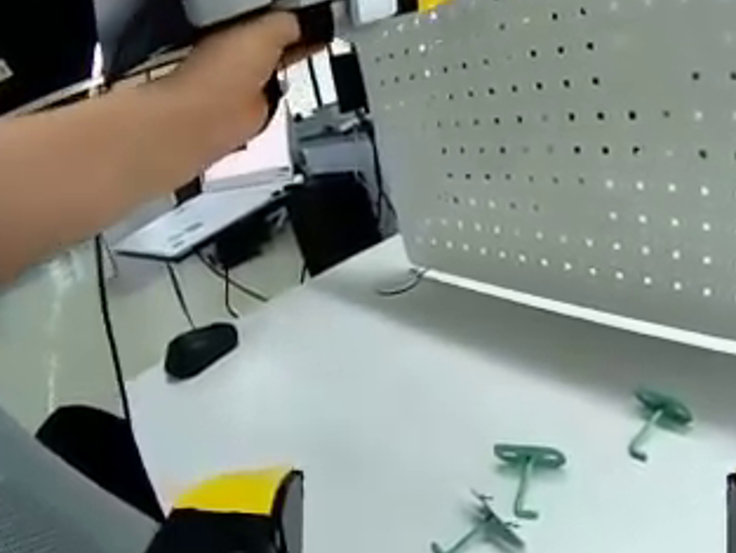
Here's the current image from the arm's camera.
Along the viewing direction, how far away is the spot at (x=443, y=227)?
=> About 0.523 meters from the camera.
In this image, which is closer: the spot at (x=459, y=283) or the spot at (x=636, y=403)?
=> Going with the spot at (x=636, y=403).
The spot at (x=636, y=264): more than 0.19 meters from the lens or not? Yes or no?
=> yes
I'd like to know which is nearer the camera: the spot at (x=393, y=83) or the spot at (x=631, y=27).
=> The closer one is the spot at (x=631, y=27).
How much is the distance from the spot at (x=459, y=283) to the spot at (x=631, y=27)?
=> Somewhere around 0.344 meters.
